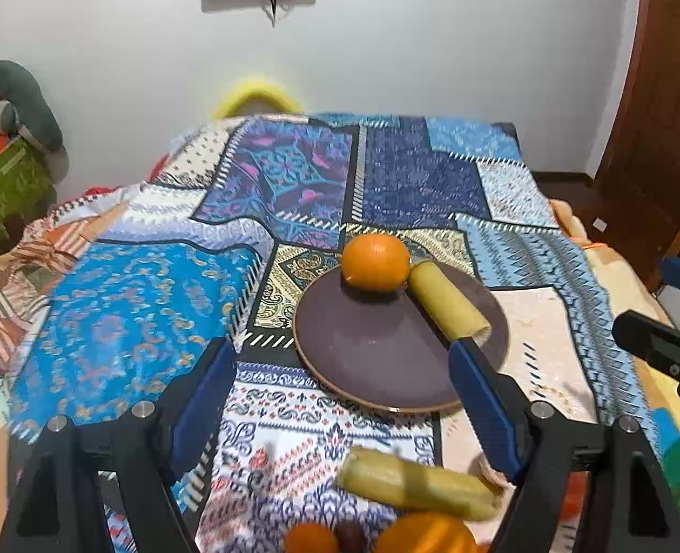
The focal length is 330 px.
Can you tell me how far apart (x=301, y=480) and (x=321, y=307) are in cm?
15.5

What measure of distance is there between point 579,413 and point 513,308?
134 millimetres

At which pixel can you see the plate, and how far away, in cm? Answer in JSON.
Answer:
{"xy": [343, 344], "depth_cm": 28.1}

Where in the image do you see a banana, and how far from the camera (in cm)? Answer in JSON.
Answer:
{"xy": [448, 302], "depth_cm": 27.9}

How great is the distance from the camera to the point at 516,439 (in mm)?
62

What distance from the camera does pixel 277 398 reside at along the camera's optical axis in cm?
24.6

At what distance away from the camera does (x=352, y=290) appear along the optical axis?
0.326m

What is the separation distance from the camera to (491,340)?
0.269m

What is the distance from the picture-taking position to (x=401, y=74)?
45.57 inches

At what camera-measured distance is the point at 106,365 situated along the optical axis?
0.706ft

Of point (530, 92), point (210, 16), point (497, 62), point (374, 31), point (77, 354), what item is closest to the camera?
point (77, 354)

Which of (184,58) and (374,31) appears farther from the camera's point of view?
(374,31)

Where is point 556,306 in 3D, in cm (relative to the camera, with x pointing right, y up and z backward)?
(24.1, -3.7, -31.4)

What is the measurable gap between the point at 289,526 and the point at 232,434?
83 mm

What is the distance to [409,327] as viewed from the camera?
29.8 cm

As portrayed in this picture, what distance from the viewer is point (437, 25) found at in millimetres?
1011

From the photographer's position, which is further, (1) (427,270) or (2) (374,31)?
(2) (374,31)

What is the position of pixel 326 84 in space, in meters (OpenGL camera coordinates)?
(-0.055, 0.744, -1.137)

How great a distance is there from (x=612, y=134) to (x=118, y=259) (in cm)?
242.6
